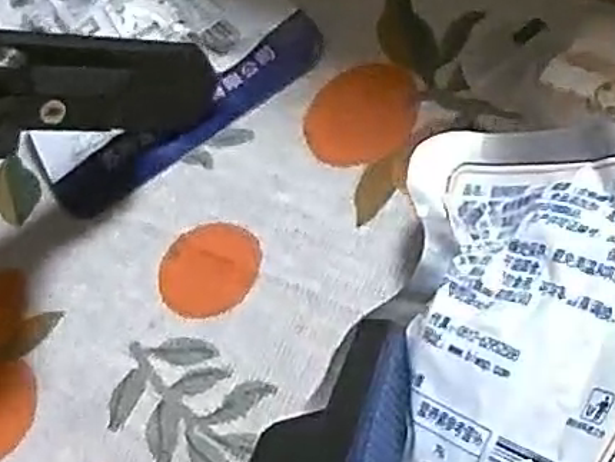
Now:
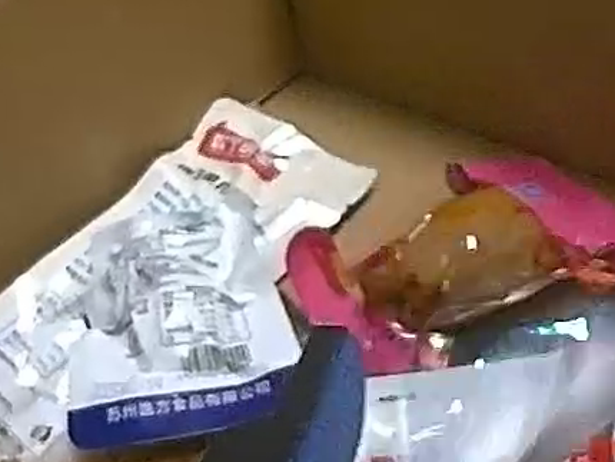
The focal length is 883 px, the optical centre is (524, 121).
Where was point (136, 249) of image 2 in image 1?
out of view
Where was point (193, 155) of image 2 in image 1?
out of view
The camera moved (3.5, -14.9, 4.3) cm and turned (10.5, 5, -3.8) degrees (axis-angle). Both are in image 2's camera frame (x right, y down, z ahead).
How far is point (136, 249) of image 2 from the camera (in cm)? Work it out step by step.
Match in image 1: out of view, so can't triangulate
Depth by eye: about 24.6 cm
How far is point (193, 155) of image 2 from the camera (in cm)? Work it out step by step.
Match in image 1: out of view, so can't triangulate
Depth by eye: about 31.0 cm
